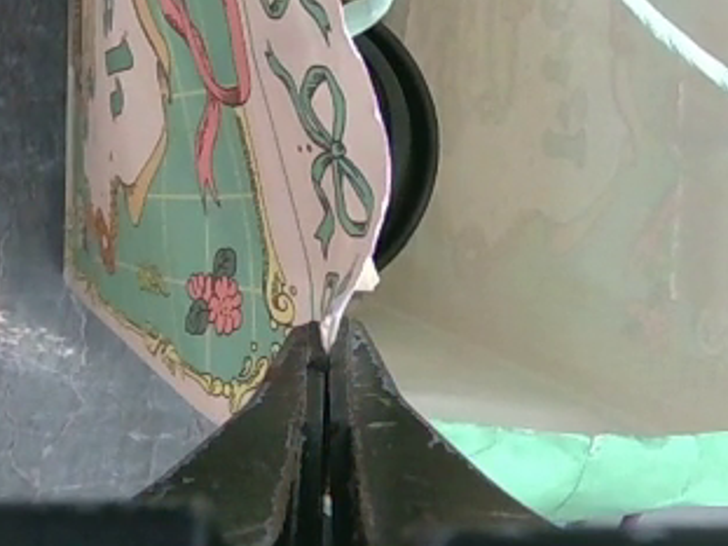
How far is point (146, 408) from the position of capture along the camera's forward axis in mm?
392

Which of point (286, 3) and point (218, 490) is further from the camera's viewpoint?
point (286, 3)

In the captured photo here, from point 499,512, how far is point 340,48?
85 millimetres

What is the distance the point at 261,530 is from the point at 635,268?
0.193 meters

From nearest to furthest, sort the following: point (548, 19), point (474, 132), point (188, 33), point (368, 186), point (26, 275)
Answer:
point (368, 186)
point (188, 33)
point (548, 19)
point (474, 132)
point (26, 275)

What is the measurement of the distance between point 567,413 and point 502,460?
0.070 metres

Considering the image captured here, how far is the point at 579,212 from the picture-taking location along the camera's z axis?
26.4 centimetres

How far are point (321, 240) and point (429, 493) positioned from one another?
0.243ft

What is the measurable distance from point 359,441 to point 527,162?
20.4cm

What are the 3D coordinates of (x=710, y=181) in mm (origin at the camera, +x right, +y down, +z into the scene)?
(86, -23, 230)

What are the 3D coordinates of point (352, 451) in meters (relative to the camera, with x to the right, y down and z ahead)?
(-0.001, 0.018, 0.094)

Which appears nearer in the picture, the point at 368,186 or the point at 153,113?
the point at 368,186

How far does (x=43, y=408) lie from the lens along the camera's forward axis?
37.7 centimetres

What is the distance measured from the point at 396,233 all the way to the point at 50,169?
17.7 centimetres

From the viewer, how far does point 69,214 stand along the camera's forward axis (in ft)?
1.139

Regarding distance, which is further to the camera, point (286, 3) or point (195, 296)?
point (195, 296)

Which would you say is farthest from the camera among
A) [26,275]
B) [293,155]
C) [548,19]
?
[26,275]

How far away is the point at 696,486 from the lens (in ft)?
0.606

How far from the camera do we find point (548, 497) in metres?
0.173

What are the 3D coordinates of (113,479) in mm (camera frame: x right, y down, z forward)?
(-107, 87, 391)

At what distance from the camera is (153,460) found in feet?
1.299

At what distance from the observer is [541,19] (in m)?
0.283

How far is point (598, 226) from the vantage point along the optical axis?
0.258 meters
